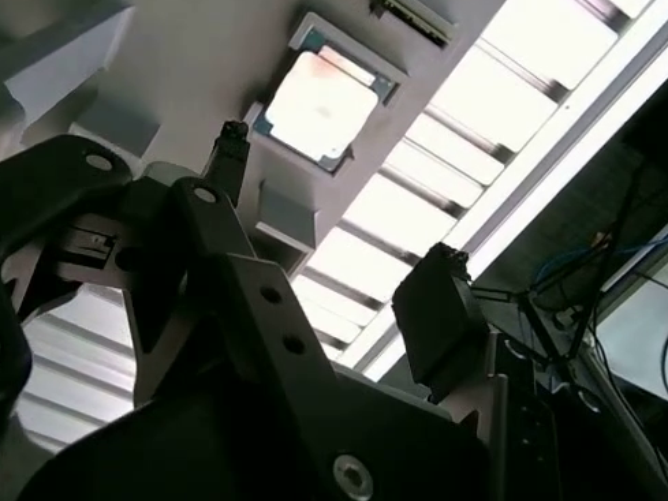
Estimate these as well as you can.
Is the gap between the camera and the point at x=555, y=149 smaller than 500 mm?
Yes.
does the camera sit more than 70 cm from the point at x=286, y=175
No.
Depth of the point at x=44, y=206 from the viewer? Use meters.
0.084
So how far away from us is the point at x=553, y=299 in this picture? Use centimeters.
136.1
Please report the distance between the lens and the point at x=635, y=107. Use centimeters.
28.8
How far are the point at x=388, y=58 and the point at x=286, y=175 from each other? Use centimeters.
7.9
